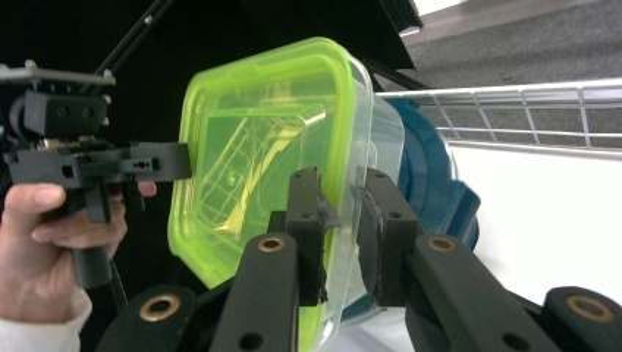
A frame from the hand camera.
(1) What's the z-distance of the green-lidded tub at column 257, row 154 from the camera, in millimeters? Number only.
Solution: 185
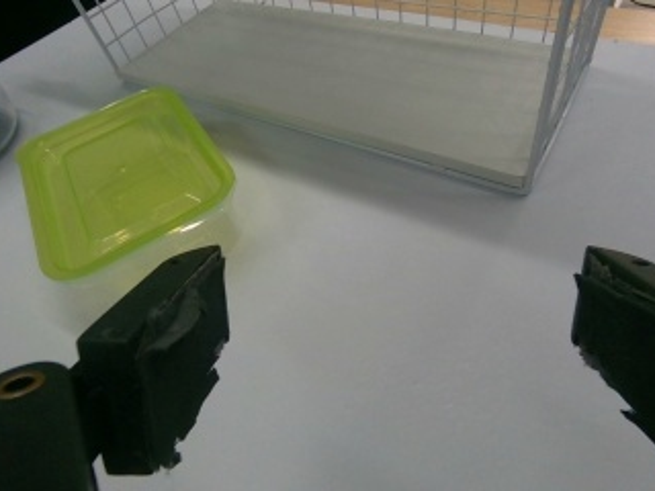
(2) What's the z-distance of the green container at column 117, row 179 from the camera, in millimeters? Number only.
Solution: 286
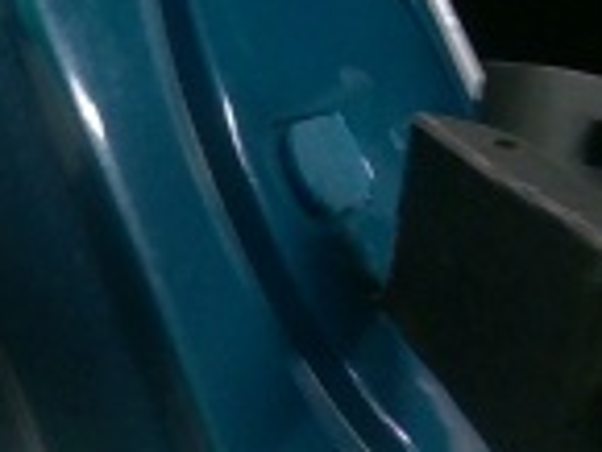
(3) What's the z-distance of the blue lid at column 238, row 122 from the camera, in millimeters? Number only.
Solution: 94
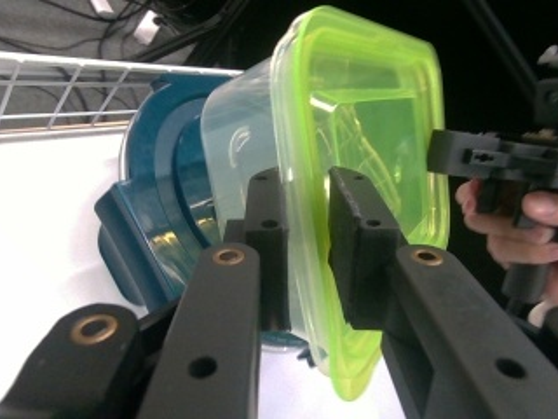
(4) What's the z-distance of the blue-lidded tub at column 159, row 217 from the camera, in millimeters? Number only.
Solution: 145
